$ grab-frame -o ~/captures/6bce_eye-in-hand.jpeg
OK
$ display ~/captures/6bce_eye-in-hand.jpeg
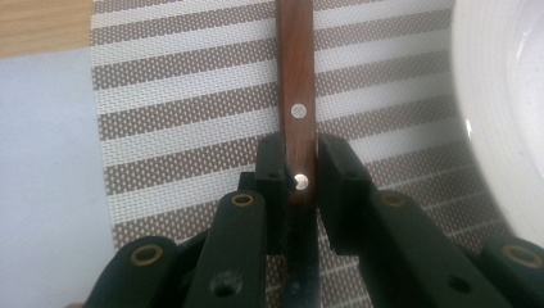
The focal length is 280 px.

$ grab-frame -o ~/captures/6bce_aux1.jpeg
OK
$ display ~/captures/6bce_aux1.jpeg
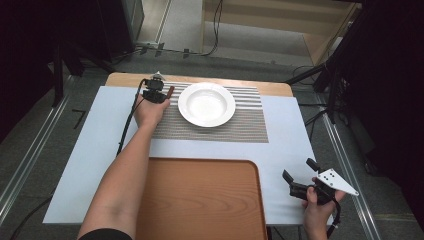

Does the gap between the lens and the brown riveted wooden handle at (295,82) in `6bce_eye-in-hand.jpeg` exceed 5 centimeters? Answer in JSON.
{"answer": true}
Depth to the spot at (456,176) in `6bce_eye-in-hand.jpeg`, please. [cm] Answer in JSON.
{"answer_cm": 12.2}
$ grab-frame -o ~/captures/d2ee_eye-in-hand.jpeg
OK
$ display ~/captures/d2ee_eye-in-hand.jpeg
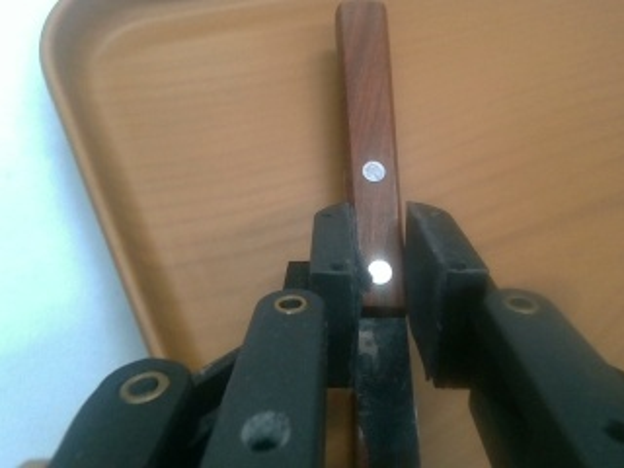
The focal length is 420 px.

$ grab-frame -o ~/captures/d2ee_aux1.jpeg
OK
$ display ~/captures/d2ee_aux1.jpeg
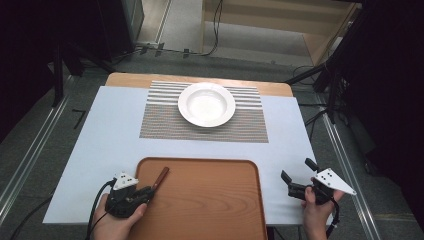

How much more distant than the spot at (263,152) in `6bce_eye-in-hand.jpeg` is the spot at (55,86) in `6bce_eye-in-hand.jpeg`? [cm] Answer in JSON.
{"answer_cm": 2.6}
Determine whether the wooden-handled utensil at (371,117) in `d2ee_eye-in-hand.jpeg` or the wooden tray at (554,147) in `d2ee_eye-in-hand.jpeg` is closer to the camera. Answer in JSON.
{"answer": "wooden-handled utensil"}
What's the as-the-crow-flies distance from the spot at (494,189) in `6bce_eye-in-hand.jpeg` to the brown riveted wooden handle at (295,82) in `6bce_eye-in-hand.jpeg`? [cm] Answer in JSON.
{"answer_cm": 7.3}
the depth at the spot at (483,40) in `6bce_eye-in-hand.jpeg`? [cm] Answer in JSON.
{"answer_cm": 10.3}
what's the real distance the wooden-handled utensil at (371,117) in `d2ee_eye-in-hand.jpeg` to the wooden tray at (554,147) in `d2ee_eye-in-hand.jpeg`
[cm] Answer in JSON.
{"answer_cm": 8.8}
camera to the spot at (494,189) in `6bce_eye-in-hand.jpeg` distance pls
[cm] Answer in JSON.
{"answer_cm": 8.5}
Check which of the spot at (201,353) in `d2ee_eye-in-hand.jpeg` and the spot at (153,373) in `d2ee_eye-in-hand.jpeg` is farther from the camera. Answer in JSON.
{"answer": "spot at (201,353) in `d2ee_eye-in-hand.jpeg`"}
